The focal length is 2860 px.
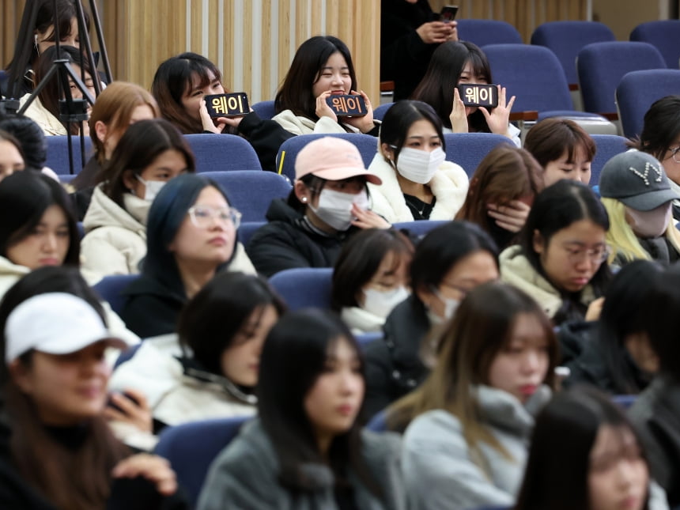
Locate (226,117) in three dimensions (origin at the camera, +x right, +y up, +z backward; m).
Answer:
(-0.38, 0.46, -9.52)

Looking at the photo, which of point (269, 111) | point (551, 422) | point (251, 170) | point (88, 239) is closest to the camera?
point (551, 422)

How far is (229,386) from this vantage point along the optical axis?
4.82 meters

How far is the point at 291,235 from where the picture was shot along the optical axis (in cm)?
700

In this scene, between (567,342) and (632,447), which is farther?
(567,342)

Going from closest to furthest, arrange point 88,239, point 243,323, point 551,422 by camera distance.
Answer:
point 551,422 < point 243,323 < point 88,239

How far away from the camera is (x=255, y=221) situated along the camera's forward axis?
8056mm

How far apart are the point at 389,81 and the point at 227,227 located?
677 centimetres

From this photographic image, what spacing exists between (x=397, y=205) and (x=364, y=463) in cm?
408

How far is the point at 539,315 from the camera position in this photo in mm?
4506

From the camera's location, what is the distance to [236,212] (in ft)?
20.0

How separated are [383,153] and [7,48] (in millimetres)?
6368

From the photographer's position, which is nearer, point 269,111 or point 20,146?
point 20,146

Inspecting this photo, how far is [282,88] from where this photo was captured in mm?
10212

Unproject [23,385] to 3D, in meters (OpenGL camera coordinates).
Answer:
(-0.45, -0.19, -4.10)

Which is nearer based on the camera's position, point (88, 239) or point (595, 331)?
point (595, 331)

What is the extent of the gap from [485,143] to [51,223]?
3.86 meters

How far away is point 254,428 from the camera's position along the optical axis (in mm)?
4106

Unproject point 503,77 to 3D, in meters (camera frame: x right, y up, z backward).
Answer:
(0.74, 0.80, -12.93)

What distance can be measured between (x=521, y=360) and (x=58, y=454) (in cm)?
82

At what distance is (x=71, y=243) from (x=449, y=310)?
0.89 metres

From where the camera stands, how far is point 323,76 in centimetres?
1002

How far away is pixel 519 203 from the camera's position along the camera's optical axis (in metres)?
7.19
